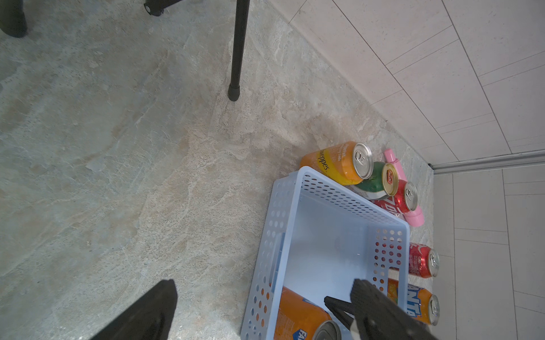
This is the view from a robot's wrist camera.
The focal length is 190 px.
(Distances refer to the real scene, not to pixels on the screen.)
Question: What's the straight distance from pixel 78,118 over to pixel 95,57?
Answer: The estimated distance from pixel 95,57 to pixel 78,118 is 7.2 cm.

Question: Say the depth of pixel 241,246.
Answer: The depth of pixel 241,246 is 28.9 cm.

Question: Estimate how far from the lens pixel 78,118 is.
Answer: Measured from the camera, pixel 78,118 is 20.5 cm away.

